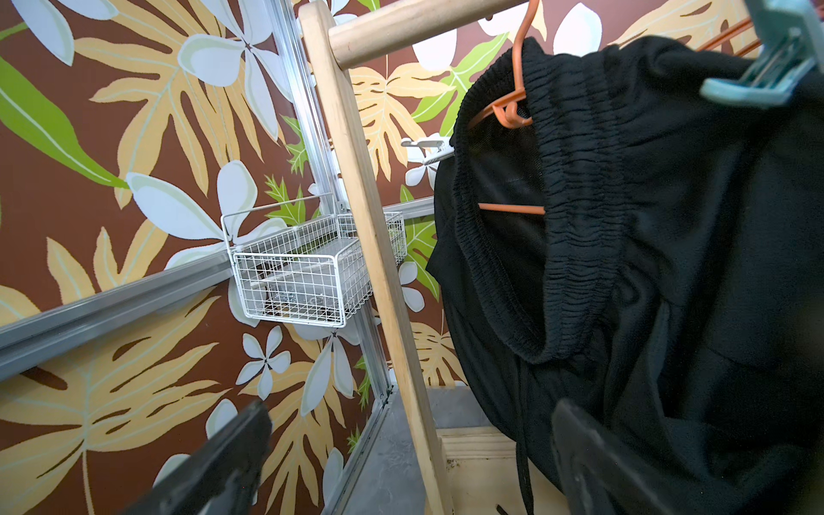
(1) wrist camera: gripper needs up or down to point at the wooden rack post?
Solution: In the gripper's camera frame, the direction toward the wooden rack post is up.
(2) How far does the hand have to reach forward to get level with the wooden rack post?
Solution: Along the gripper's pointing direction, the wooden rack post lies ahead of the fingertips by 8.3 inches.
